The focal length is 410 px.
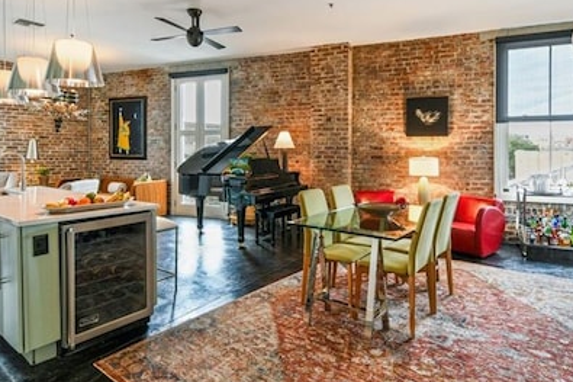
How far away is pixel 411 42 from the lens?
20.1 feet

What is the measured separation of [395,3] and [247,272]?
3.55 metres

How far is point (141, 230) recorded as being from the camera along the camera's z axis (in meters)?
3.28

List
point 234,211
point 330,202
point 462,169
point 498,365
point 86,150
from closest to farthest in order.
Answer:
point 498,365 → point 330,202 → point 462,169 → point 234,211 → point 86,150

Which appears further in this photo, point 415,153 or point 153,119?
point 153,119

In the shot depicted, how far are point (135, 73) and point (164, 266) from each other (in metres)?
5.85

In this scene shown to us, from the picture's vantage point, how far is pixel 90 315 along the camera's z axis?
303cm

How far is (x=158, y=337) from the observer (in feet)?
10.3

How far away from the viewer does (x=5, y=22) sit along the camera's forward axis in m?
5.50

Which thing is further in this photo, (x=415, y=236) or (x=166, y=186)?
(x=166, y=186)

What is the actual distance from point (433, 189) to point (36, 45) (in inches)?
272

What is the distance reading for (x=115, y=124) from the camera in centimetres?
941

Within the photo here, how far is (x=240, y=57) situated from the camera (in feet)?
25.3

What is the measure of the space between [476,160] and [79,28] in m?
6.07

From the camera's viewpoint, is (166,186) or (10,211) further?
(166,186)

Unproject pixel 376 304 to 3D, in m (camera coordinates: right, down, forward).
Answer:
(0.76, 0.93, 3.46)

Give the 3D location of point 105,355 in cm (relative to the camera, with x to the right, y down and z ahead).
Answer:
(-123, 110, 294)

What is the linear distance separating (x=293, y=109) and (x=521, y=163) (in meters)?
3.80

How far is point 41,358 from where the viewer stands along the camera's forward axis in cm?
286

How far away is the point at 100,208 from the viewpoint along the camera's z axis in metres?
3.06

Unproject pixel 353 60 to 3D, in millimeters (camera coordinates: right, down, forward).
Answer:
(1137, -2227, 6632)

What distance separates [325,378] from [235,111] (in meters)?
6.13

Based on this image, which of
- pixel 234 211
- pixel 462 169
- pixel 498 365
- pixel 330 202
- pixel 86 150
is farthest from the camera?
pixel 86 150
